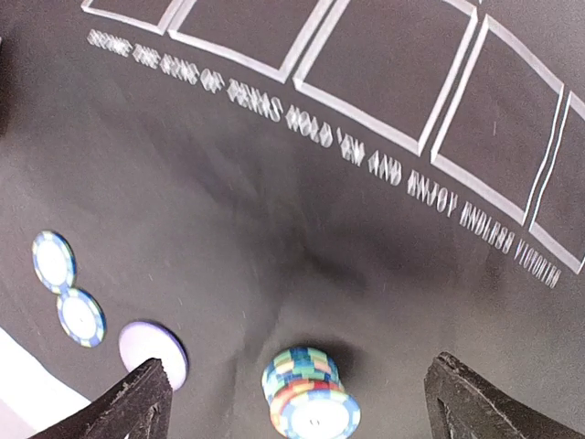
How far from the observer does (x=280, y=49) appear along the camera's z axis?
13.9cm

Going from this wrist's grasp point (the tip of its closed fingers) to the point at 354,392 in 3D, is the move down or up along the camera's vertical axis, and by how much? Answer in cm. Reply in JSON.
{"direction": "down", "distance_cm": 5.0}

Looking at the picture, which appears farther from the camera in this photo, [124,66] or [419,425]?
[419,425]

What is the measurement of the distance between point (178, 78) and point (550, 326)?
0.276m

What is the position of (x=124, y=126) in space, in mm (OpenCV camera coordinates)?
(-91, -49, 146)

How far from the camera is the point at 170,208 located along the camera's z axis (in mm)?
151

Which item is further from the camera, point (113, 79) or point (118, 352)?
point (118, 352)

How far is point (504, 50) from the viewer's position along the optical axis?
5.26 inches

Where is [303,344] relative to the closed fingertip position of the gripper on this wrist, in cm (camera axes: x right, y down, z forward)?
(0.4, 1.5, 6.4)

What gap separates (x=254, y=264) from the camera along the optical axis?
15.3cm

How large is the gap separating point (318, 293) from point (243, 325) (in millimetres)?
44

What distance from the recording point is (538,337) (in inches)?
6.07

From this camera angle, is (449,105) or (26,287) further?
(26,287)

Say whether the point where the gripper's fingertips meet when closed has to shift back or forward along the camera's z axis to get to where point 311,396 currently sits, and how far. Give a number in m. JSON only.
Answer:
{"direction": "forward", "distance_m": 0.034}

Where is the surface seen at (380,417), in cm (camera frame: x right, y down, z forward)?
(5.4, 12.5, 16.3)

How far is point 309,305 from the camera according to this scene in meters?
0.155

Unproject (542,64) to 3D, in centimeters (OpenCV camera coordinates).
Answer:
(15.3, -9.5, 13.3)

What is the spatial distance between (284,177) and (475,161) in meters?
0.100

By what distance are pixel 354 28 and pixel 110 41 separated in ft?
0.454

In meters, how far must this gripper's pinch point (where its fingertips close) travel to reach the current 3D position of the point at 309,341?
0.066

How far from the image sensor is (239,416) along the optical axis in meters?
0.165

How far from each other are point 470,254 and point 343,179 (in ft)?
0.265

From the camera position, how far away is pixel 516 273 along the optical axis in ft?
0.490

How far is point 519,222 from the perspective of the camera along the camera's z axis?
5.74 inches

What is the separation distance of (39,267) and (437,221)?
245mm
